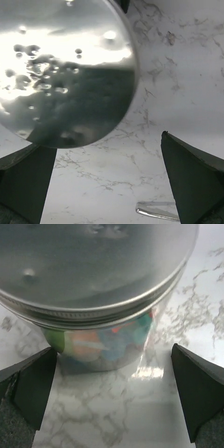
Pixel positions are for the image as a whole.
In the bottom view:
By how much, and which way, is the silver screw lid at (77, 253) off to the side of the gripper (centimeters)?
left: 1.1 centimeters
